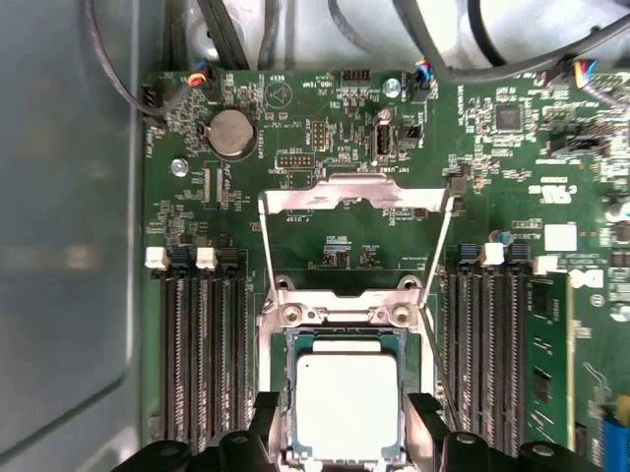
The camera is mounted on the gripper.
**Question:** Tell me the distance between the camera and the point at x=24, y=57. Report lengths in centimeters. Digits only.
**Answer:** 10.8

**Question:** Tell me the distance between the camera and the point at x=19, y=431. Report lengths in centimeters. Digits only.
**Answer:** 10.7

**Question:** Tell me the distance between the camera and the point at x=374, y=125. Report lengths in centimeters. Digits only.
**Answer:** 16.8

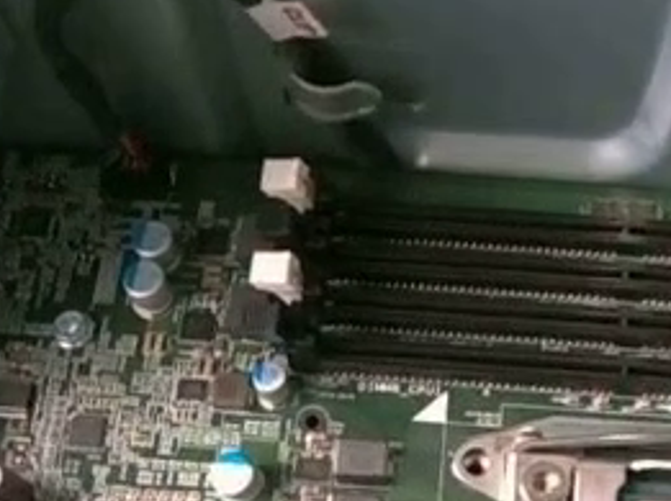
**Question:** Tell me the distance between the camera and the point at x=114, y=170. Report lengths in centimeters. Digits only.
**Answer:** 22.6

**Question:** Tell me the distance between the camera and the point at x=119, y=463. Report lengths in centimeters. Digits only.
**Answer:** 19.6

**Question:** Tell me the distance between the camera and the point at x=150, y=353. Report lengths in centimeters. Digits only.
**Answer:** 20.6

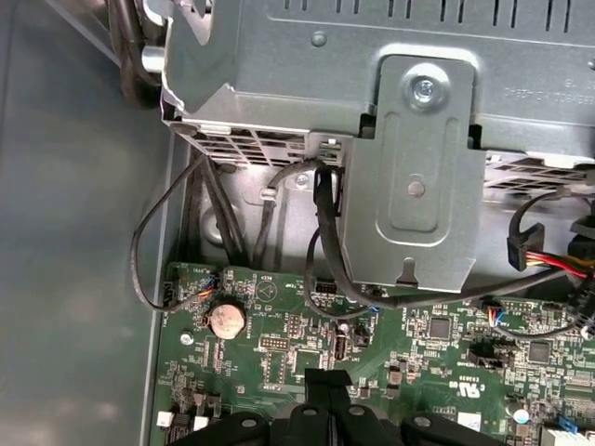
**Question:** Tell me the distance between the camera and the metal drive cage @ x=418, y=186. Report lengths in centimeters. Digits only.
**Answer:** 13.2

**Question:** Tell me the distance between the camera and the point at x=559, y=151. Report lengths in centimeters. Digits only.
**Answer:** 13.2

**Question:** Tell me the distance between the camera and the point at x=431, y=32. Report lengths in centimeters. Digits only.
**Answer:** 13.2

